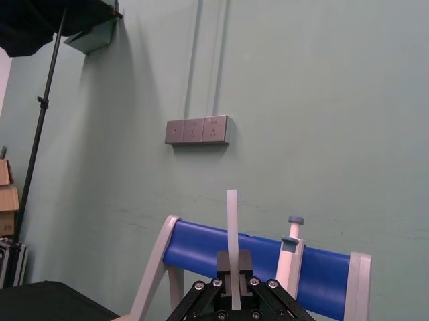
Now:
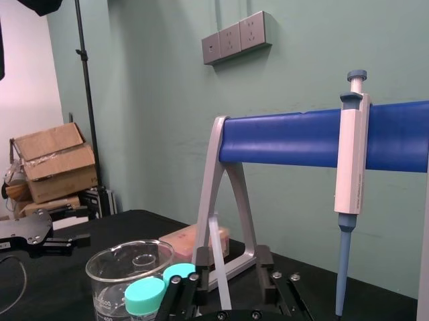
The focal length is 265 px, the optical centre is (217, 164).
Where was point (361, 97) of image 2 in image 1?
[297, 242]
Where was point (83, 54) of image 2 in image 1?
[44, 102]
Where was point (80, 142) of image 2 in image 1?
[7, 182]
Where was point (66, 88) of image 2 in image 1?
[10, 121]
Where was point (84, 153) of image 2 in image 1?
[7, 196]
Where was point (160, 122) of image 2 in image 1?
[106, 184]
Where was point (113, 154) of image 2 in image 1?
[43, 203]
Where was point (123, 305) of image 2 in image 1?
out of view
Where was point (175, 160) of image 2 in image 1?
[113, 227]
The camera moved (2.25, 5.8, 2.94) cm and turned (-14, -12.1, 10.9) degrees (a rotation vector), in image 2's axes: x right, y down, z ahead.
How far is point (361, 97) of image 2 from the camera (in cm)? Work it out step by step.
Same point in image 1: (297, 242)
Lens distortion: small
Corrected for the turn = (297, 242) rotated by (14, 12.1, -10.9) degrees = (367, 157)
Disparity in y = 157 - 97 = 60 px
Pixels from centre = 157 - 164 = -7 px
Depth = (focal length * move down - pixels from centre * move ahead) / disparity = (265 * 5.8 - (-7) * 2.94) / 60 = (1537 - (-20.58)) / 60 = 1557.58 / 60 = 26.0 cm
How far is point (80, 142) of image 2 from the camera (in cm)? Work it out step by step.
Same point in image 1: (7, 182)
Lens distortion: small
Corrected for the turn = (7, 182) rotated by (14, 12.1, -10.9) degrees = (87, 149)
Disparity in x = 87 - 80 = 7 px, too small to triangulate
Depth by eye: about 179.7 cm
